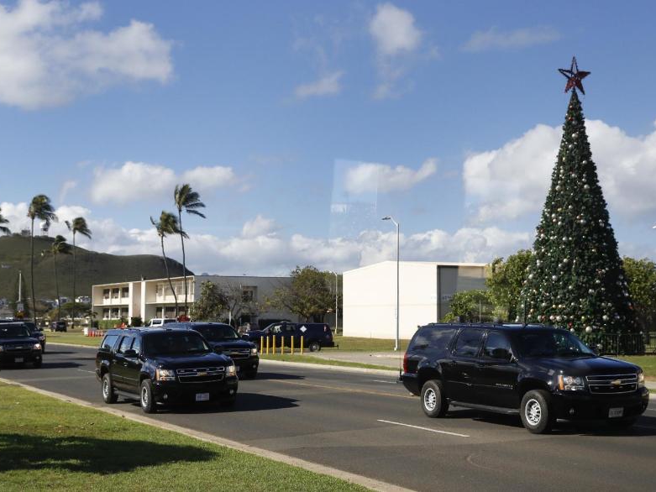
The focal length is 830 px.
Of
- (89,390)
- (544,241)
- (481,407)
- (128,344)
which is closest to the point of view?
(481,407)

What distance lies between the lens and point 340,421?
15.3m

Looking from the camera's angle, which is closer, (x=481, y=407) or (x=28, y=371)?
(x=481, y=407)

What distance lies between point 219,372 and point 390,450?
6004mm

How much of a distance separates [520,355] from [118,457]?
7.15 m

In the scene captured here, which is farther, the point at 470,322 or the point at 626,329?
the point at 626,329

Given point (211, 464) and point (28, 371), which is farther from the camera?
point (28, 371)

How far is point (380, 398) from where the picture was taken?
1991 cm

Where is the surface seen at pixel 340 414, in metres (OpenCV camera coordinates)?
(0.25, 3.32, 16.39)

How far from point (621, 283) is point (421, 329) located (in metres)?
21.6

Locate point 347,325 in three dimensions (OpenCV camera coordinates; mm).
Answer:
(1840, 7566, 79136)

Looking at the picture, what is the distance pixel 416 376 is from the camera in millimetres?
16135

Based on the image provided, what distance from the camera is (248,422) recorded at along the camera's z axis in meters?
15.0

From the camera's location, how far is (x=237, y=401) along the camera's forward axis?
18.8 m

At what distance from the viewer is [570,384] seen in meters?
13.0

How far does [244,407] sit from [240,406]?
19 cm

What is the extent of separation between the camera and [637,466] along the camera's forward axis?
34.6 feet

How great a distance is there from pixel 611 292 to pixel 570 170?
213 inches

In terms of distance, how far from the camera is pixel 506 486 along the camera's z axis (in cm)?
935

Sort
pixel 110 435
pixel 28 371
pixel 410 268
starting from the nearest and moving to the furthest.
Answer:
pixel 110 435 < pixel 28 371 < pixel 410 268

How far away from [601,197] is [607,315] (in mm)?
5004

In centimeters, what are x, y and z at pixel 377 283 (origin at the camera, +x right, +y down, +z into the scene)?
(439, 331, 7359)

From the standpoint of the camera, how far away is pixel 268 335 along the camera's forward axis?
1997 inches
